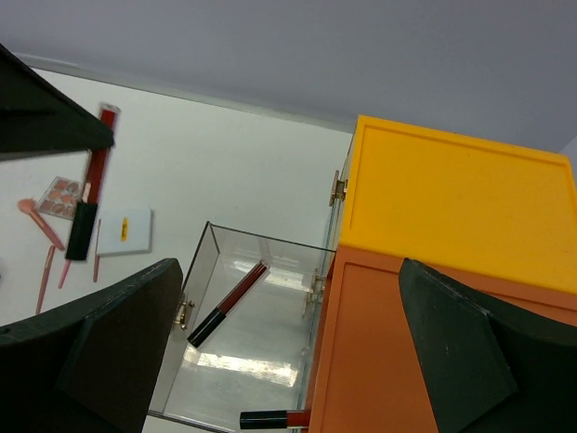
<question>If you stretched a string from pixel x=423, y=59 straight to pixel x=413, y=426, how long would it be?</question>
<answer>52.9 cm</answer>
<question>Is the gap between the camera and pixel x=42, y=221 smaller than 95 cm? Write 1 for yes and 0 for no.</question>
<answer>1</answer>
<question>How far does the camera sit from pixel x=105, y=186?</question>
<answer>60.5 cm</answer>
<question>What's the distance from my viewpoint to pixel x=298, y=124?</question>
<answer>70.5 cm</answer>
